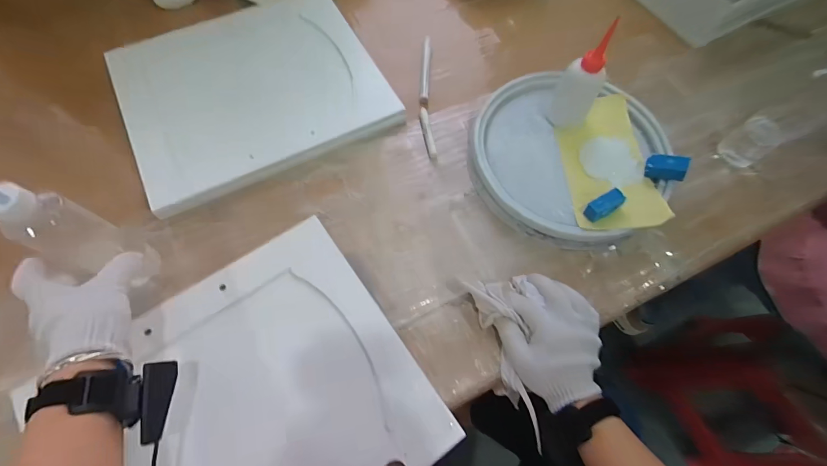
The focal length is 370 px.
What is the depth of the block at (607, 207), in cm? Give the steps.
Edge pixels: (584, 216), (623, 194)
Real size: about 6.2 cm
Apparent size = sqrt((623 - 584)^2 + (216 - 194)^2) = 45 px
Distance from the camera = focal length * real size / apparent size = 370 * 6.2 / 45 = 51.0 cm
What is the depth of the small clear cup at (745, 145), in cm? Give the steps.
Edge pixels: (725, 161), (775, 123)
Real size: about 10.0 cm
Apparent size = sqrt((775 - 725)^2 + (161 - 123)^2) = 63 px
Distance from the camera = focal length * real size / apparent size = 370 * 10.0 / 63 = 58.7 cm
